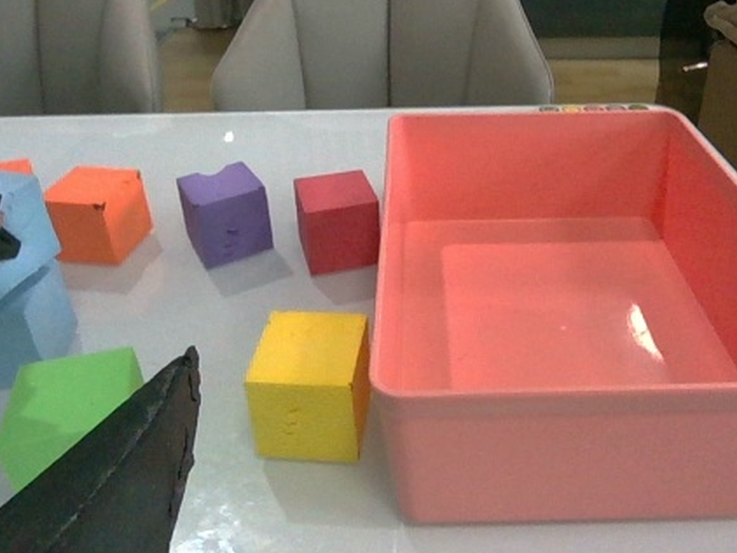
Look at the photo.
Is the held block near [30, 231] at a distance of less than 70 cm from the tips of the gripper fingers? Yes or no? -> yes
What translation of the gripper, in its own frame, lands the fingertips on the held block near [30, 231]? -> left 24.2 cm / down 15.9 cm / forward 29.1 cm
